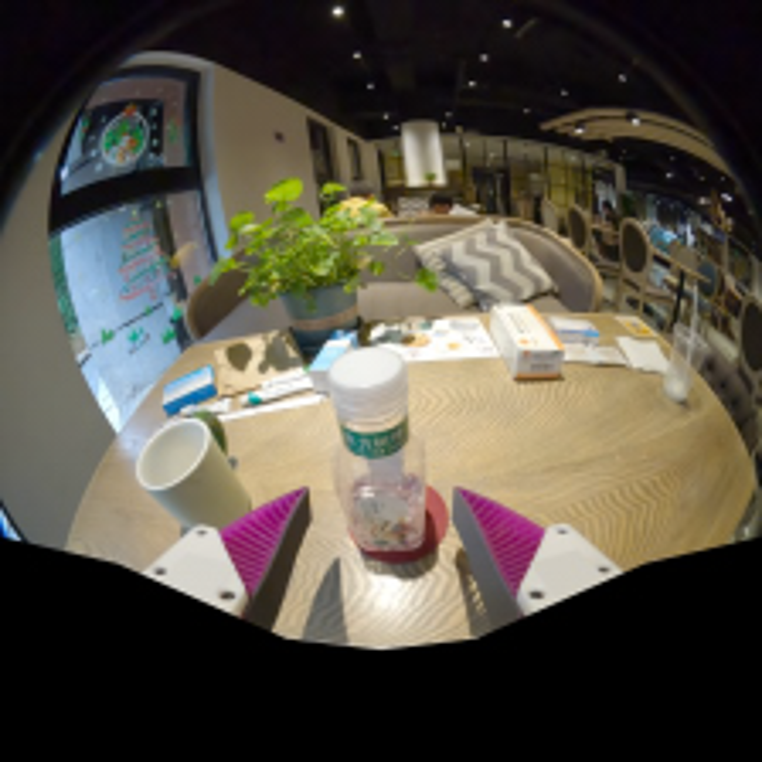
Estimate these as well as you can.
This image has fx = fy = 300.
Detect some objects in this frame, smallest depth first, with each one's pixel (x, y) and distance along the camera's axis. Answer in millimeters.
clear plastic bottle: [379, 477], 159 mm
white cup: [181, 464], 235 mm
red round coaster: [437, 522], 235 mm
white orange tissue box: [528, 348], 359 mm
green potted plant: [294, 256], 400 mm
blue small box: [195, 386], 416 mm
blue small box: [331, 352], 418 mm
grey zigzag pillow: [491, 263], 1102 mm
wooden chair: [209, 304], 1164 mm
grey sofa: [219, 311], 1222 mm
wooden chair: [580, 229], 2068 mm
wooden chair: [549, 216], 2841 mm

